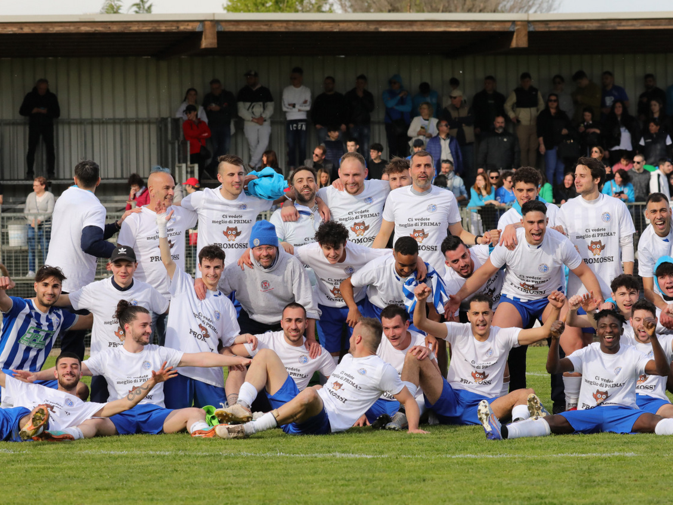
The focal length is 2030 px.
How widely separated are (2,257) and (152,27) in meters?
6.43

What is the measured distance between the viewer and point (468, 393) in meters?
16.9

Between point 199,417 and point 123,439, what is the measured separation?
0.64 m

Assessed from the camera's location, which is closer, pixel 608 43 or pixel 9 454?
pixel 9 454

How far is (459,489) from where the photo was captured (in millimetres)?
11115

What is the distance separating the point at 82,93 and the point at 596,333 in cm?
2684

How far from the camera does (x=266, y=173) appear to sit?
19.1 m

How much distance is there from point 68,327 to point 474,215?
16.0 meters

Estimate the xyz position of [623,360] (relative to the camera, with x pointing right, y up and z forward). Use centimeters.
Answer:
(222, -84, 1571)

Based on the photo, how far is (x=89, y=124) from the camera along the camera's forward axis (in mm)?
42038

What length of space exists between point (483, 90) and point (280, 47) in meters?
4.24

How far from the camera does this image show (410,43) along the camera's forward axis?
40823 millimetres

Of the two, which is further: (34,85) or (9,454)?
(34,85)

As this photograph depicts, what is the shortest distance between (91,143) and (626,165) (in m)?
11.7

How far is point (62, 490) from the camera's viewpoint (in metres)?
11.2

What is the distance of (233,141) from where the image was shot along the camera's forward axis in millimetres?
41796

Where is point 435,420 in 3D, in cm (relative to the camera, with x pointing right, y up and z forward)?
(83, -140, 1700)

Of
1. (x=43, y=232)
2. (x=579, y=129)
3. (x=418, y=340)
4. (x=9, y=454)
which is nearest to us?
(x=9, y=454)

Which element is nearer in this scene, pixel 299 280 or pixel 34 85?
pixel 299 280

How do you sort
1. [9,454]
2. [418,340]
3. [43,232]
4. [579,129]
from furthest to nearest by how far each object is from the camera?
1. [579,129]
2. [43,232]
3. [418,340]
4. [9,454]

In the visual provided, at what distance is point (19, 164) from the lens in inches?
1643

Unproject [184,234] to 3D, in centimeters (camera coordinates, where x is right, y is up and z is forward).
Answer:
(-148, 18, 1975)

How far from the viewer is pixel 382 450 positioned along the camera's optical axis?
1389 cm
